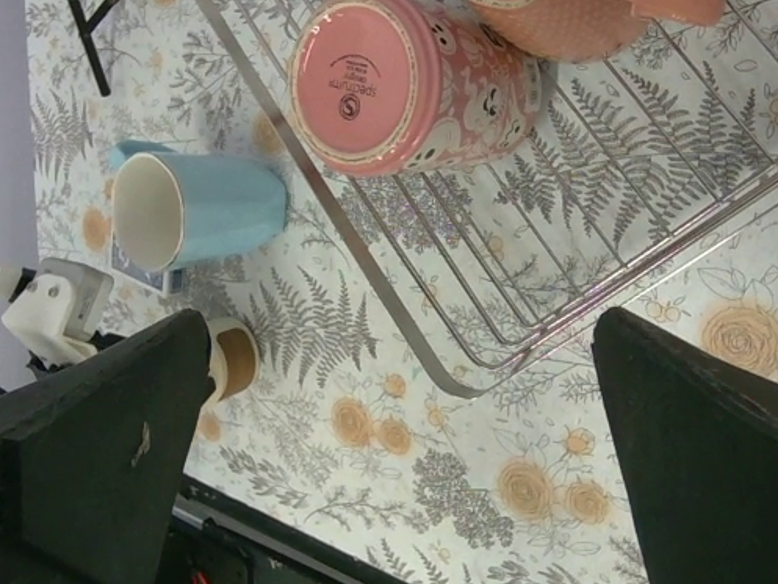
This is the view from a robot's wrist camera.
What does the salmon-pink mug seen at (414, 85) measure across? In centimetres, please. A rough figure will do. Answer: Approximately 8 cm.
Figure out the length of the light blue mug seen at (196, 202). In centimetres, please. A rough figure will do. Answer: Roughly 12 cm at its longest.
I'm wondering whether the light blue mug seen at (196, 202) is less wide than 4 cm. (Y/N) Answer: N
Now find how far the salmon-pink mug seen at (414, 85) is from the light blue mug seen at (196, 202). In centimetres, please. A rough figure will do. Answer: My estimate is 22 cm.
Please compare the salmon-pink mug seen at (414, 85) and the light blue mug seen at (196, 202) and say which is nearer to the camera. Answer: The salmon-pink mug is closer to the camera.
